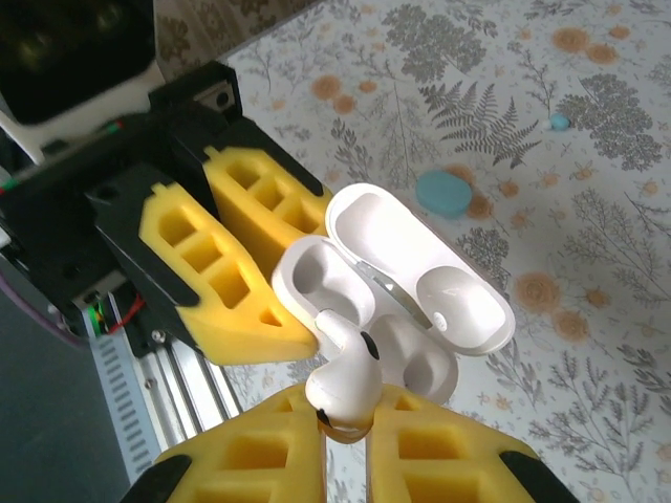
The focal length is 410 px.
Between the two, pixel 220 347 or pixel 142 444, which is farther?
pixel 142 444

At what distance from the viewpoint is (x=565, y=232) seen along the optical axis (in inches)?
16.31

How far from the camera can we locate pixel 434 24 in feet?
1.784

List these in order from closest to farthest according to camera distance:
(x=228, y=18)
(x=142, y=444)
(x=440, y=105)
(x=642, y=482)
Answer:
(x=642, y=482) < (x=142, y=444) < (x=440, y=105) < (x=228, y=18)

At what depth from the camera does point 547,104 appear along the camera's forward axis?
0.471m

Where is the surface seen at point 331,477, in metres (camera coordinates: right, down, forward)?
(-0.006, 0.208, 0.374)

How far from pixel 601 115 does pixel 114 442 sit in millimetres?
635

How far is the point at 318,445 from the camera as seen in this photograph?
0.066 m

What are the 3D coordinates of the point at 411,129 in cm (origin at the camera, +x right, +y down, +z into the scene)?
(8.8, -14.6, 49.1)

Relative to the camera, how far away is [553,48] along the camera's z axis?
49.6 centimetres

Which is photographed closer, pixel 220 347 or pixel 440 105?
pixel 220 347

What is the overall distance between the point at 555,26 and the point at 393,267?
21.72 inches

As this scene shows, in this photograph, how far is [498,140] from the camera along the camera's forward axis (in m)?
0.465

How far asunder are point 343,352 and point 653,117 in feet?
1.710

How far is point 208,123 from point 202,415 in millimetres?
362

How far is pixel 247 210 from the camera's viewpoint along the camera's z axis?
0.128 m

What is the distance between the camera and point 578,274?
15.67 inches
